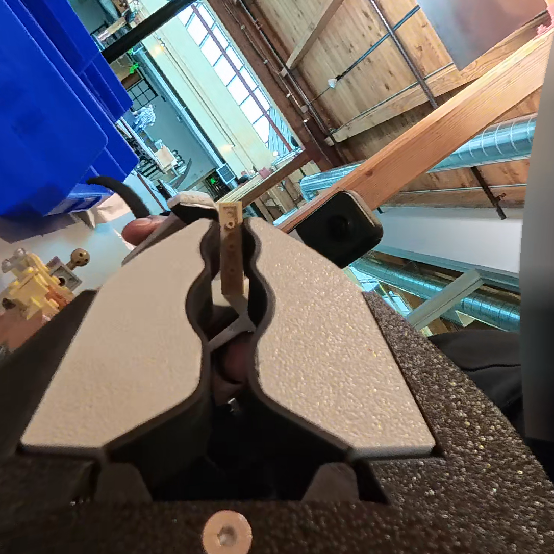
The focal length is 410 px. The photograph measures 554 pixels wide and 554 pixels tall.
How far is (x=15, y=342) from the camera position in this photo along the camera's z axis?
0.519 feet

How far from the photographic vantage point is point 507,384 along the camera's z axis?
12.32 inches

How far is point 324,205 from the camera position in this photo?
0.945 ft

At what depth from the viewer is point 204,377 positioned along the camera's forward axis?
7.4 cm

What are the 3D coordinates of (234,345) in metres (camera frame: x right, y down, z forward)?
(-0.024, 0.036, 0.221)

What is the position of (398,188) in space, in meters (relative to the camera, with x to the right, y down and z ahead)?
(0.534, -0.407, 1.904)

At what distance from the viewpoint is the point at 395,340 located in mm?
86

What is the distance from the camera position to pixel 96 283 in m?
0.384

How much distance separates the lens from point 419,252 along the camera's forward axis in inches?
168.35

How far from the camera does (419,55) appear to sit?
389.4 centimetres

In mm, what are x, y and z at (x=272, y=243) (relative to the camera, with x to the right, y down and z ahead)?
(-2, -10, 112)

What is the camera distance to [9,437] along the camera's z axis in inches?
2.39
